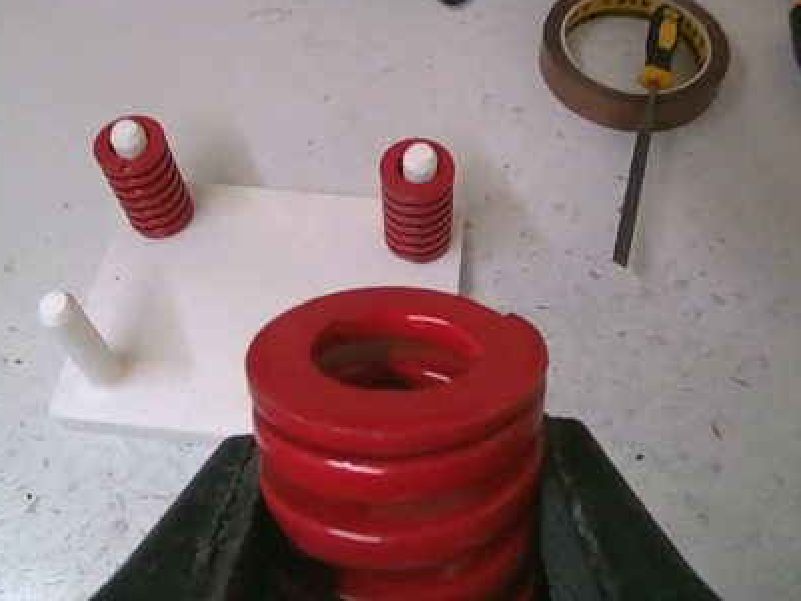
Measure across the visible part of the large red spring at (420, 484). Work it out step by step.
Physical size ≈ 2.8 cm
Endpoints: (261, 484), (537, 484)
Size in pixels = 537 - 261 = 276 px
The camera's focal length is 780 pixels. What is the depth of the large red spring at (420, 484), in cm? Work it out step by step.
Depth = focal length * physical size / size in pixels = 780 * 2.8 / 276 = 7.9 cm
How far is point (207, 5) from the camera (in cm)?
46.1
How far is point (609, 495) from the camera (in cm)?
7.0
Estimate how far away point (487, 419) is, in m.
0.073
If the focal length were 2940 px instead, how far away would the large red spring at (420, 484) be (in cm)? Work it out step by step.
Depth = focal length * physical size / size in pixels = 2940 * 2.8 / 276 = 29.8 cm
